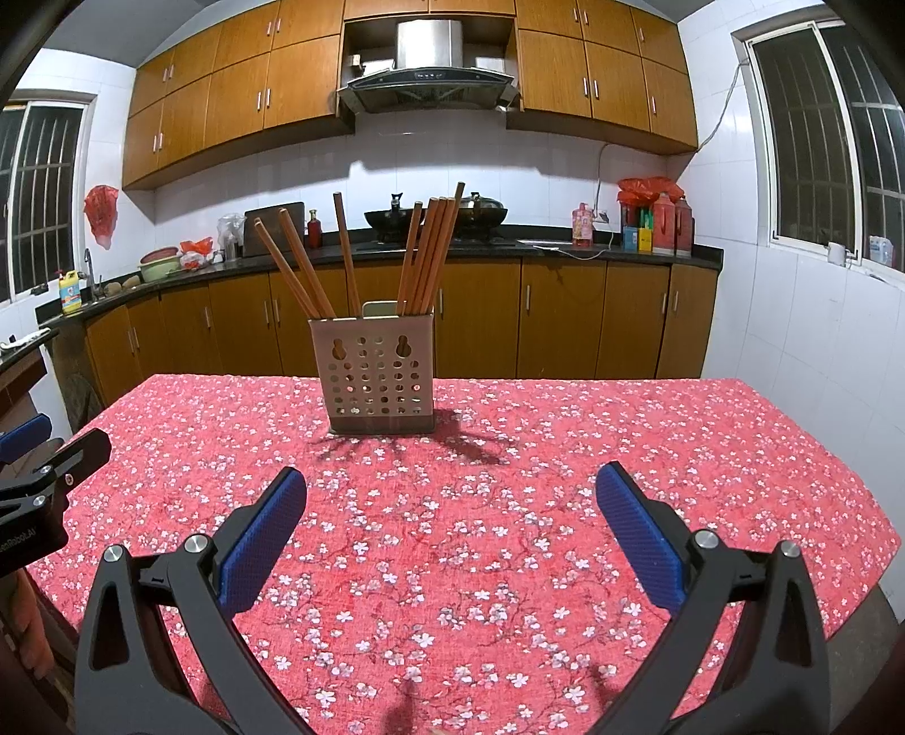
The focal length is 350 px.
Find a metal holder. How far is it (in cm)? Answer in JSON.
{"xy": [375, 360], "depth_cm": 36.5}
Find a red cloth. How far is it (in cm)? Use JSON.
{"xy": [453, 570], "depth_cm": 23.0}
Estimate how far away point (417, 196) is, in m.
1.811
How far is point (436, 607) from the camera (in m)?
0.198
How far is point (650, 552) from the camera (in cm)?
6.9
